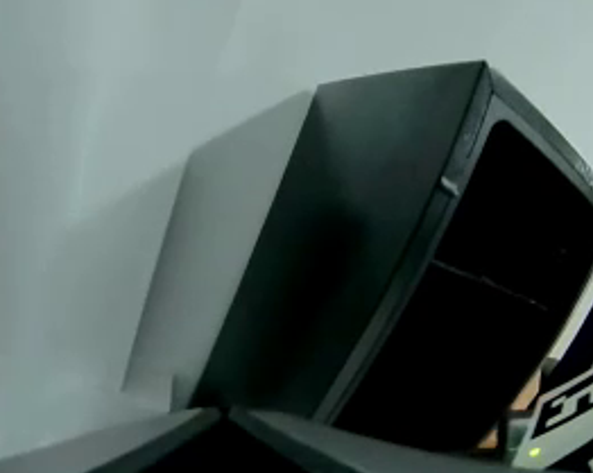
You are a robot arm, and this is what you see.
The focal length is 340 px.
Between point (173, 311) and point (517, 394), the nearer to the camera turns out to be point (517, 394).
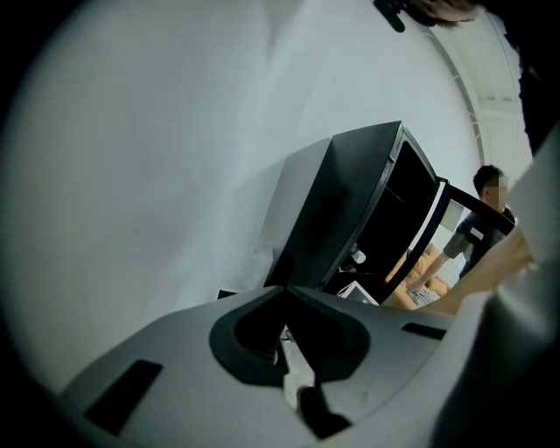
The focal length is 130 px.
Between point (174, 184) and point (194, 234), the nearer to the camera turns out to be point (174, 184).
